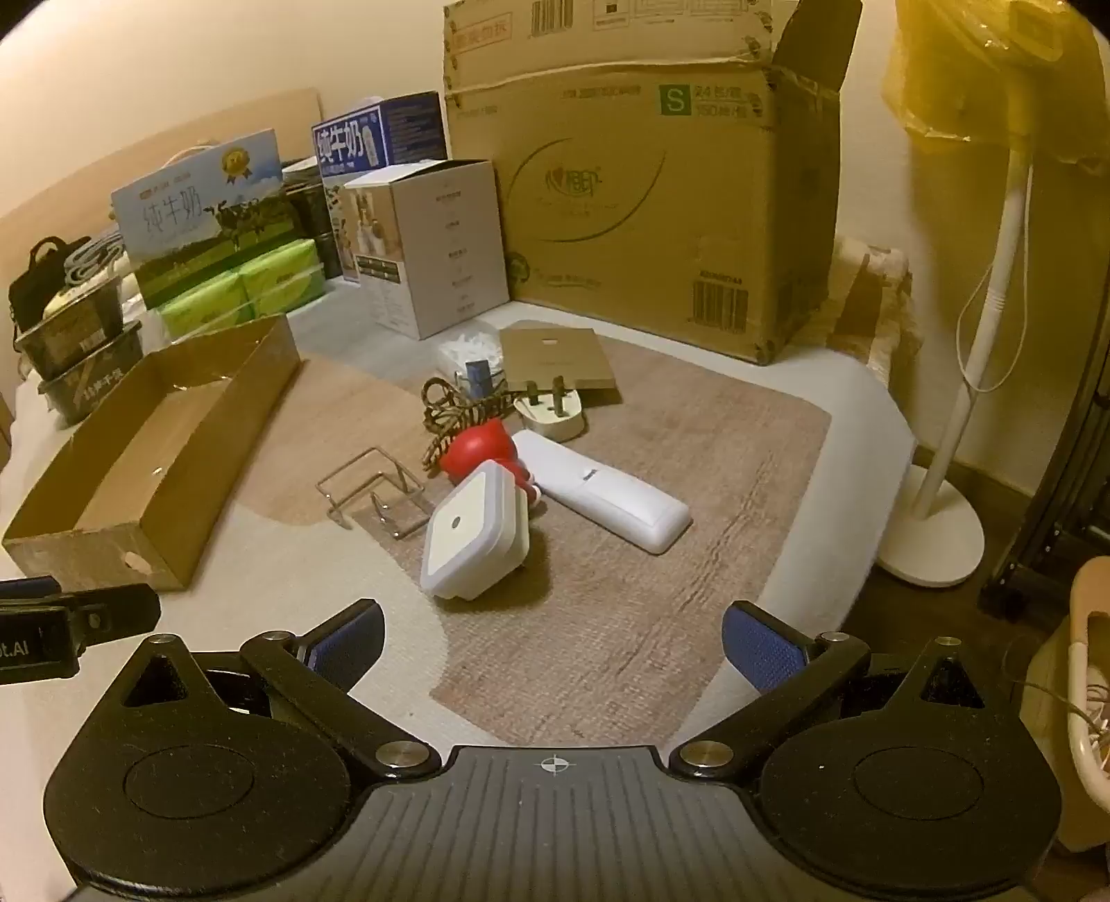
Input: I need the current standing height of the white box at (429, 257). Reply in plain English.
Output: Its top is 18 centimetres up.
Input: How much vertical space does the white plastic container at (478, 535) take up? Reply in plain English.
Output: I'd say 5 centimetres.
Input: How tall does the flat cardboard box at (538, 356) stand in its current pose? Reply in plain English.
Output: I'd say 4 centimetres.
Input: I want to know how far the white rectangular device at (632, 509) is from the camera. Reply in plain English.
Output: It's 30 centimetres away.
